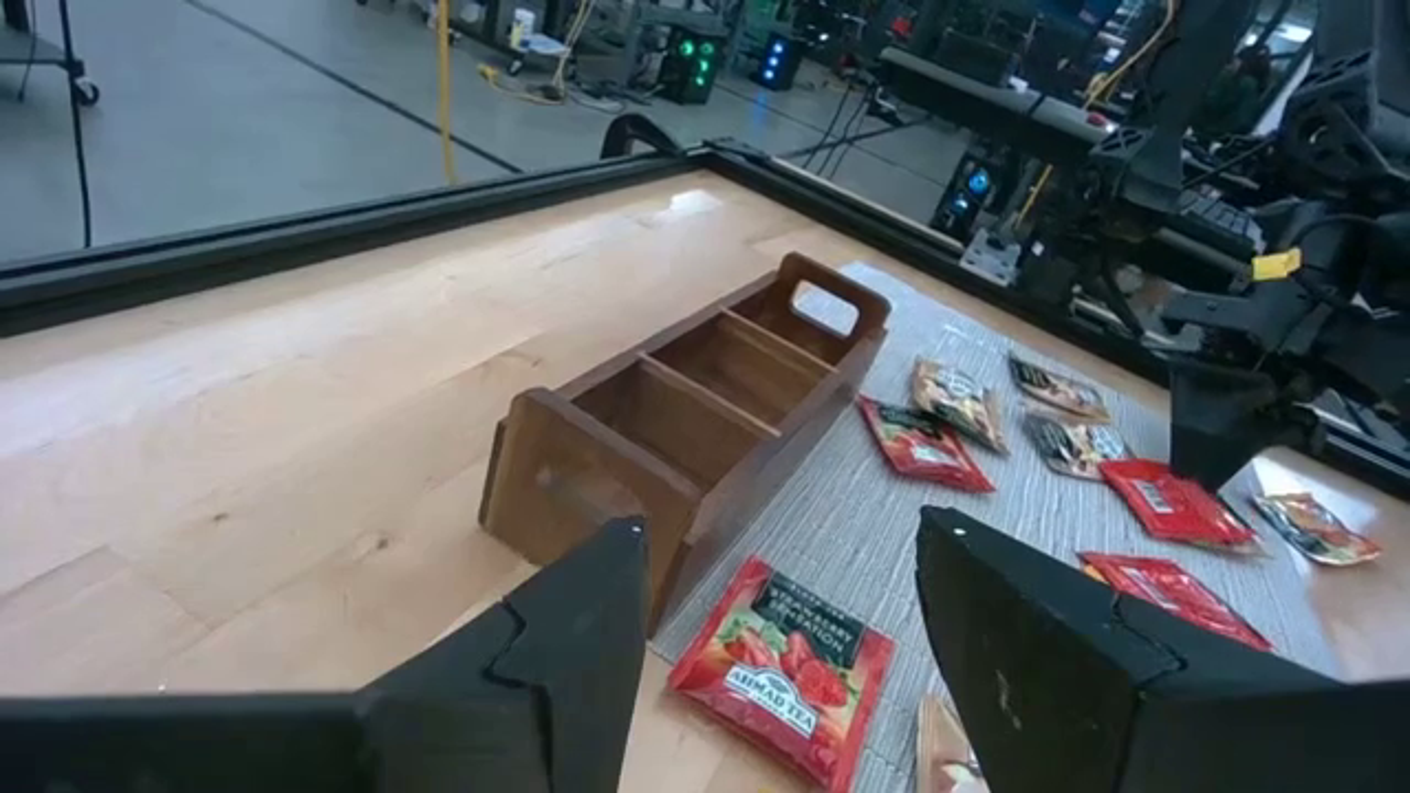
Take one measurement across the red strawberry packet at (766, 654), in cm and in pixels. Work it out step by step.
True span ~ 6.3 cm
Edge pixels: (711, 619), (868, 721)
Span in pixels = sqrt((868 - 711)**2 + (721 - 619)**2) = 187 px
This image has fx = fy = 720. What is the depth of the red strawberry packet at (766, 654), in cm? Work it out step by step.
Depth = focal length * true span / span in pixels = 720 * 6.3 / 187 = 24.3 cm
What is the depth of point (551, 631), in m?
0.068
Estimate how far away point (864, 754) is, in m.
0.234
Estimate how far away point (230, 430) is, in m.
0.262
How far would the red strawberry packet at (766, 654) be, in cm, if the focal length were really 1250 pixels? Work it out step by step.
Depth = focal length * true span / span in pixels = 1250 * 6.3 / 187 = 42.1 cm
